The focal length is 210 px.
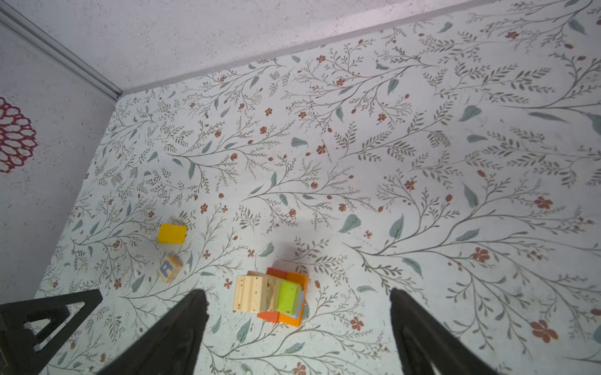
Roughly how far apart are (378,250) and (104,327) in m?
0.48

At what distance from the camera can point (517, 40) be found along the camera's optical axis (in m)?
0.32

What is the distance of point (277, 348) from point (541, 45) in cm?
54.3

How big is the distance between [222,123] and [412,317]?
17.89 inches

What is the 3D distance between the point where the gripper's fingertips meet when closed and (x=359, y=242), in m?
0.21

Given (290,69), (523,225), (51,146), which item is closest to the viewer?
(523,225)

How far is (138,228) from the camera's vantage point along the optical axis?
0.42m

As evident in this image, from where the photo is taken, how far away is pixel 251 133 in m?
0.41

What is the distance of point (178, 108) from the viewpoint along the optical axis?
51.3 centimetres

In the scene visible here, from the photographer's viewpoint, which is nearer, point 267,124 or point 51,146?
point 267,124

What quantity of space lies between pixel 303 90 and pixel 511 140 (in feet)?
1.06

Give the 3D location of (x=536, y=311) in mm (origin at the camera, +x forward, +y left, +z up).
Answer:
(214, -244, -124)

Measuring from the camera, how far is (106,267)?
0.41 metres

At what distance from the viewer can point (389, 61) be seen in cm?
37.2

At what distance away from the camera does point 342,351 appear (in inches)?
9.93

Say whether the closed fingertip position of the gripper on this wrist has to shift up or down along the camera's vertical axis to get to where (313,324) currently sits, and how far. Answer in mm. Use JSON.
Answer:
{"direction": "down", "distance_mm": 122}

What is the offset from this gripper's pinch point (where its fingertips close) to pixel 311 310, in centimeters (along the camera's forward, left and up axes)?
(18.3, -1.9, -10.8)

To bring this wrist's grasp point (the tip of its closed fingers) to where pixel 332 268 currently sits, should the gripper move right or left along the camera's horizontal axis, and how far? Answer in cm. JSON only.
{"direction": "right", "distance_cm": 4.7}

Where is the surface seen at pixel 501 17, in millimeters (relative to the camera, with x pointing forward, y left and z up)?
(335, -325, 246)

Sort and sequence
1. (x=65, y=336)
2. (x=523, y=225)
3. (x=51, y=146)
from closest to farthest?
1. (x=65, y=336)
2. (x=523, y=225)
3. (x=51, y=146)

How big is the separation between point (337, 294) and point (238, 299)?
13.3cm

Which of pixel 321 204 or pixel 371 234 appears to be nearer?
pixel 371 234

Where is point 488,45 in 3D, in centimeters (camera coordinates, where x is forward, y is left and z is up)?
(32.6, -29.5, 19.9)

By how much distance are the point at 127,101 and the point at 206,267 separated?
544mm

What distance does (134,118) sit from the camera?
1.834 ft

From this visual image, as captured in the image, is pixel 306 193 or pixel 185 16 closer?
pixel 306 193

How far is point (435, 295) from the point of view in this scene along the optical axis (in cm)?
24.3
